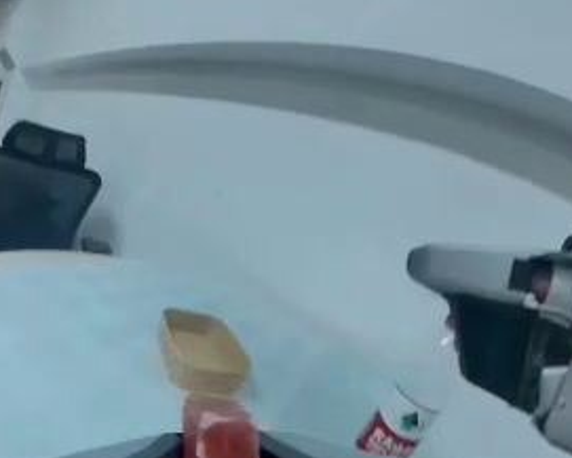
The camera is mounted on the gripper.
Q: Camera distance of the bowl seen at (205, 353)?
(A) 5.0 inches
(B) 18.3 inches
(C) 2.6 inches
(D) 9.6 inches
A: B
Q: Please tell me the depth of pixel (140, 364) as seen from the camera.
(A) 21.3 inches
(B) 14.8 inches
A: B
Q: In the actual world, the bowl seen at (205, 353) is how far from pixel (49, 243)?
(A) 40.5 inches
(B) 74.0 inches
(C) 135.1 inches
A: A
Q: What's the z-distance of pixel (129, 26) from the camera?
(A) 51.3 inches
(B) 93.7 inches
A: A
